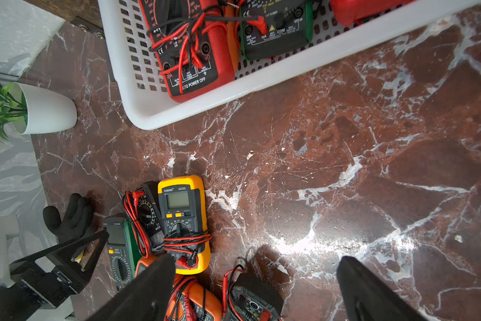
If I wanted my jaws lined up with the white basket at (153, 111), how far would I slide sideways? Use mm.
left: 118
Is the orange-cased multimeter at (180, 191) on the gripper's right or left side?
left
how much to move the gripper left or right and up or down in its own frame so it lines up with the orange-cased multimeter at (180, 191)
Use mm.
left: 118; down: 82
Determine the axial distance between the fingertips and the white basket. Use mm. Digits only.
147
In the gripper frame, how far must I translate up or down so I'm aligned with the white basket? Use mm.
up: 40
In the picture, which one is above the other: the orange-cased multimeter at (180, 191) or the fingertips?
the orange-cased multimeter at (180, 191)
